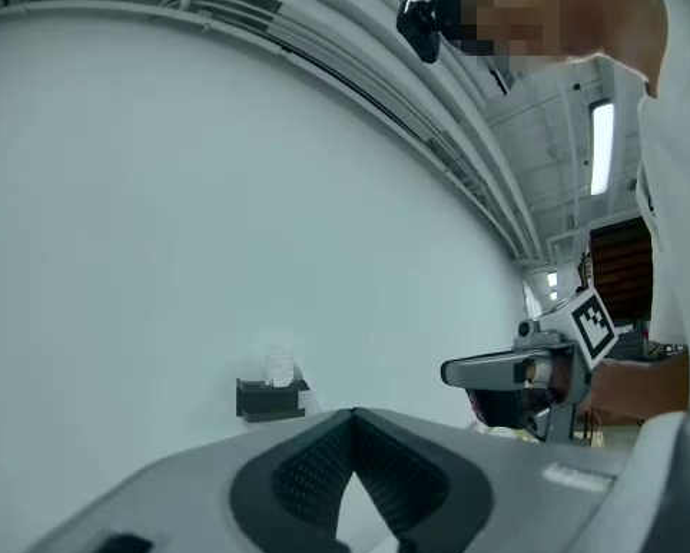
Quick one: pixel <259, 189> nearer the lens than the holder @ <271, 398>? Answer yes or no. no
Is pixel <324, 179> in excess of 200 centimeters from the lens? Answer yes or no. no
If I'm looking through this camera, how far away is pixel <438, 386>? The depth is 94.1 centimeters.
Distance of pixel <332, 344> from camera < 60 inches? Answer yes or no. yes
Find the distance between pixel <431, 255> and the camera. It's 121.7 centimeters away.
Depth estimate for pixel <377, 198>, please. Roughly 103.3 centimeters.
